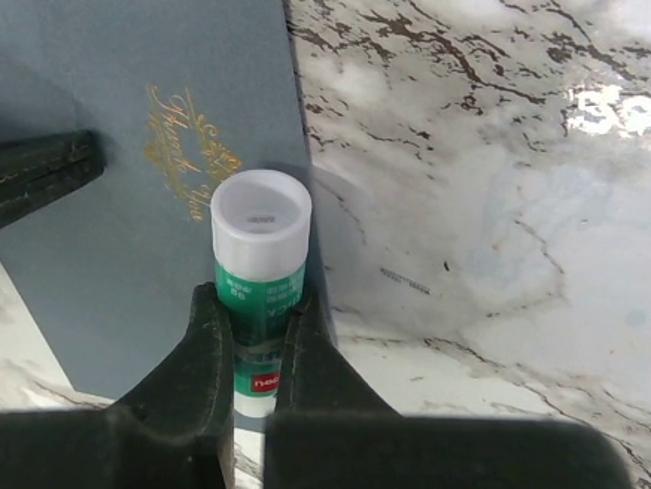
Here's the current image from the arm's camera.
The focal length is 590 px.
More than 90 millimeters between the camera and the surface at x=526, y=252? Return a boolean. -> true
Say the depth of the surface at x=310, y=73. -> 110 millimeters
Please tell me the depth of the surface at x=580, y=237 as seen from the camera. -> 117 millimeters
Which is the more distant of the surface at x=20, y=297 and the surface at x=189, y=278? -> the surface at x=20, y=297
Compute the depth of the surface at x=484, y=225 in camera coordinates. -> 122 millimeters
